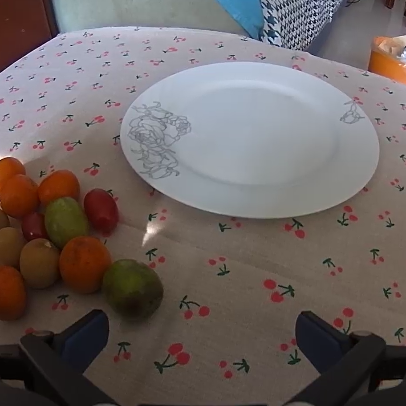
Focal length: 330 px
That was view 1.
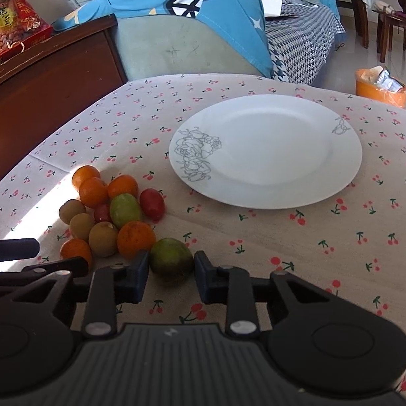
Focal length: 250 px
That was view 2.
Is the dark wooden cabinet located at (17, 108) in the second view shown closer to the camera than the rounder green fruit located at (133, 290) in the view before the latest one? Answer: no
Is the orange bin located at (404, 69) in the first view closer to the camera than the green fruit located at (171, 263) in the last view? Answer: no
